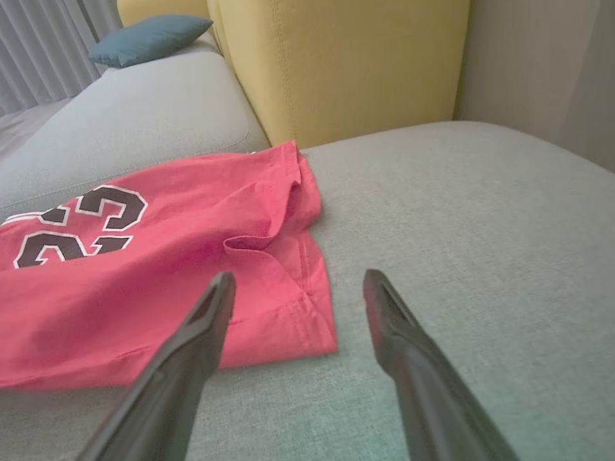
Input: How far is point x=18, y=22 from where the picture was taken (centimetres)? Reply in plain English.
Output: Looking through the camera, point x=18, y=22 is about 270.3 centimetres away.
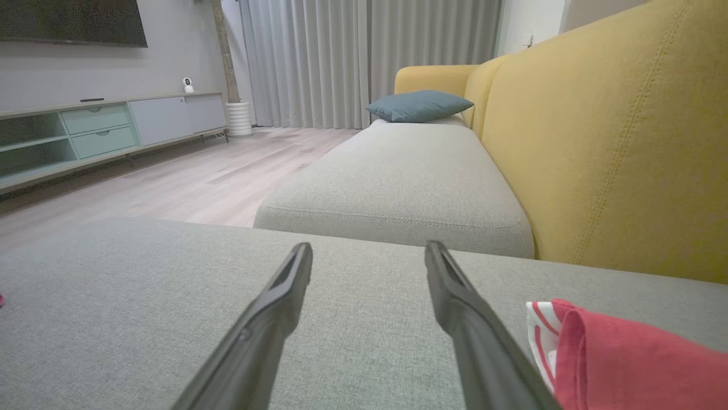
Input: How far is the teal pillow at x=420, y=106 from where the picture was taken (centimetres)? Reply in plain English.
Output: Looking through the camera, the teal pillow at x=420, y=106 is about 148.9 centimetres away.
